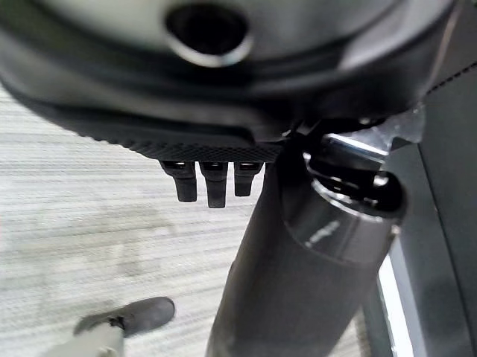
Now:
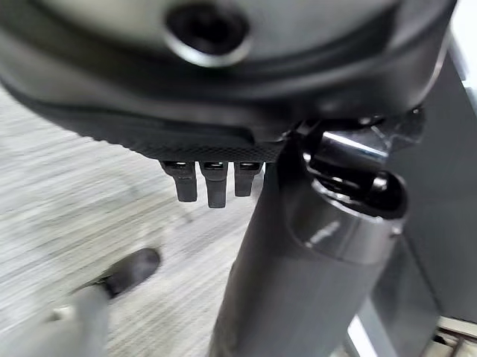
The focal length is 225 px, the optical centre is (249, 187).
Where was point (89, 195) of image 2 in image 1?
hidden
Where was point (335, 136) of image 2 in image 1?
moved
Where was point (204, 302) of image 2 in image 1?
hidden
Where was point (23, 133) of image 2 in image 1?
hidden
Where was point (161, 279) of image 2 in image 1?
hidden
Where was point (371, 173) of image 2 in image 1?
on the gripper
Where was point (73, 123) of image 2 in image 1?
on the gripper
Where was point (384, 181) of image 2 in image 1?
on the gripper
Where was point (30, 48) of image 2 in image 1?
on the gripper
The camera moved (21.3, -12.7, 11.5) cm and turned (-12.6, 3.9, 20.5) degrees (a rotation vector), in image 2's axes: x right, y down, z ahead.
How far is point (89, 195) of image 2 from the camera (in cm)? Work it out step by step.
Same point in image 1: hidden, so can't triangulate
Depth ≈ 51.8 cm
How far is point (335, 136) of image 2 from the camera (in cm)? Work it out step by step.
Same point in image 1: it moved, so can't triangulate
Depth ≈ 7.5 cm
